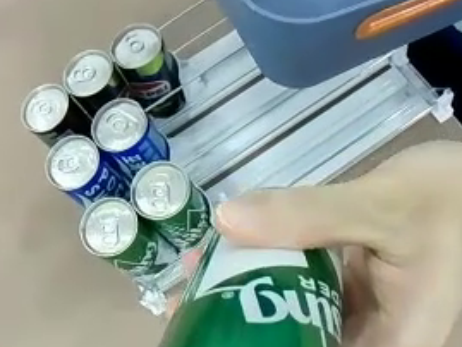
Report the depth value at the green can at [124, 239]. 50.6 centimetres
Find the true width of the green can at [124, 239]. 4.6 centimetres
